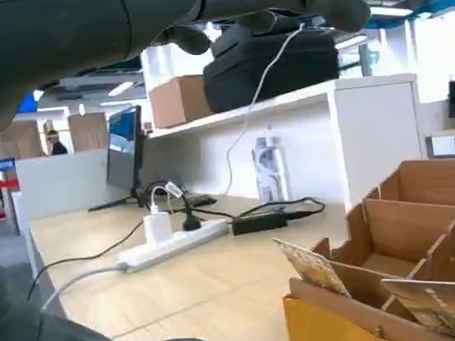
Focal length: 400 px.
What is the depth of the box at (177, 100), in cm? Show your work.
Real size ≈ 11.4 cm
Edge pixels: (172, 80), (184, 123)
Size in pixels = sqrt((184 - 172)^2 + (123 - 80)^2) = 45 px
Depth = focal length * real size / size in pixels = 400 * 11.4 / 45 = 101.3 cm
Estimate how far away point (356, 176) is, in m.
0.608
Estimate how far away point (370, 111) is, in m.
0.626
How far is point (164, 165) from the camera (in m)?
1.646
